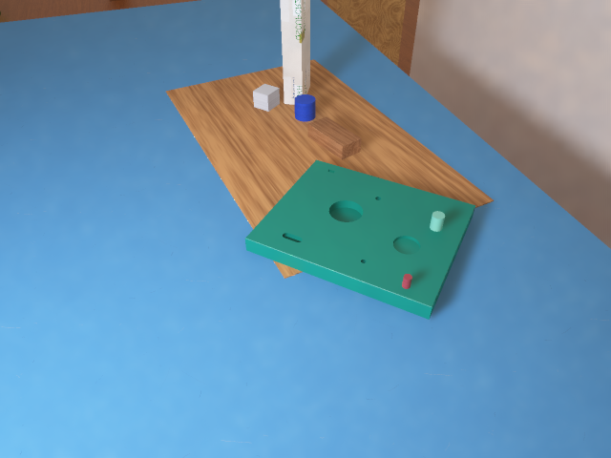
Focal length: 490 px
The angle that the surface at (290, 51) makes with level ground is 90°.
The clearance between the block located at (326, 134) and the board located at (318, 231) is 3.6 centimeters.
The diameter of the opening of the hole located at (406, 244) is 2.6 centimeters.
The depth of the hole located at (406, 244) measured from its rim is 0.4 centimeters.
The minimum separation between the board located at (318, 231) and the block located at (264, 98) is 16.4 centimeters.
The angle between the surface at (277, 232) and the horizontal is 1°.
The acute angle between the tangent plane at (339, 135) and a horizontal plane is 0°.
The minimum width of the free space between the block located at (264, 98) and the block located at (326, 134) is 9.1 centimeters.
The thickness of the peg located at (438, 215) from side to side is 1.2 centimeters.
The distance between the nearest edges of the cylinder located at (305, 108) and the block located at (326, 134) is 3.2 centimeters.
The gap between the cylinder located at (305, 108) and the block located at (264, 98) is 3.8 centimeters.
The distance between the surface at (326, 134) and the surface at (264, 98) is 13.1 centimeters.
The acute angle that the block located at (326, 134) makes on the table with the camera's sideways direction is 53°.
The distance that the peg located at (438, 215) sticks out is 1.6 centimeters.
